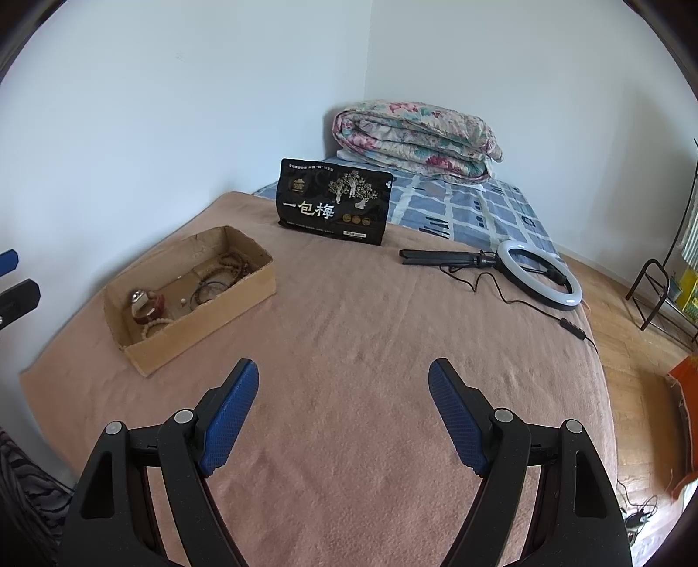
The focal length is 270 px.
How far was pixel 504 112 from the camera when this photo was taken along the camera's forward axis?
1042 millimetres

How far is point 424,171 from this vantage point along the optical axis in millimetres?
1038

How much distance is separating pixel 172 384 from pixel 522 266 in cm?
72.5

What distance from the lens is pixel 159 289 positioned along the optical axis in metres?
0.388

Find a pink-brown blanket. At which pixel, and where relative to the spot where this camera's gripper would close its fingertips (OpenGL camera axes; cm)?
(371,332), offset (3.8, -2.1, -23.8)

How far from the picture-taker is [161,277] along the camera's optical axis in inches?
15.21

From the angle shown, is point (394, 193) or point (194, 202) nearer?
point (194, 202)

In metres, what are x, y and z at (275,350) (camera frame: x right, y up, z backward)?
(-0.086, -0.076, -0.331)

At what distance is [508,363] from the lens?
32.9 centimetres

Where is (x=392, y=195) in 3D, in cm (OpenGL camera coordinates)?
(15.8, 30.2, -80.5)

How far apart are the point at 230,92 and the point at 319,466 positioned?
0.819m

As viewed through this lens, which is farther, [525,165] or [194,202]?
[525,165]

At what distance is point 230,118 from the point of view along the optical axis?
1.904 feet

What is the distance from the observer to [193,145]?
511 millimetres

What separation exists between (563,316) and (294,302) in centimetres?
52.5

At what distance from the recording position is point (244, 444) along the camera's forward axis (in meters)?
0.233

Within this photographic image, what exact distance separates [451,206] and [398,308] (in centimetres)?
57.7

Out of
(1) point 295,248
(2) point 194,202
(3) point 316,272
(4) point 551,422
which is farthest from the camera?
(2) point 194,202
